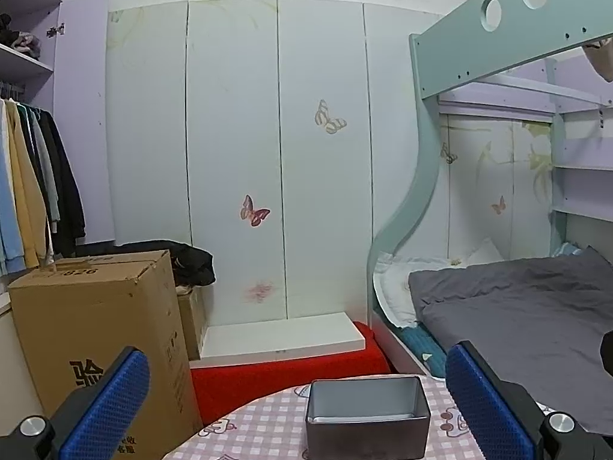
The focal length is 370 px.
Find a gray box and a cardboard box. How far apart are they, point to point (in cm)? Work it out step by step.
Gray box: at (380, 429), depth ~ 36.7 cm
Cardboard box: at (190, 296), depth ~ 126.8 cm
Gap in the image plane ~ 47.0 cm
Depth gap = 126.8 - 36.7 = 90.1 cm
Distance = sqrt(gap in the image plane**2 + depth gap**2) = sqrt(47.0**2 + 90.1**2) = 101.6 cm
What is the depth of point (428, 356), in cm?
113.7
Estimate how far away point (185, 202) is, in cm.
149.9
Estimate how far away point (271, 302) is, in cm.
162.3
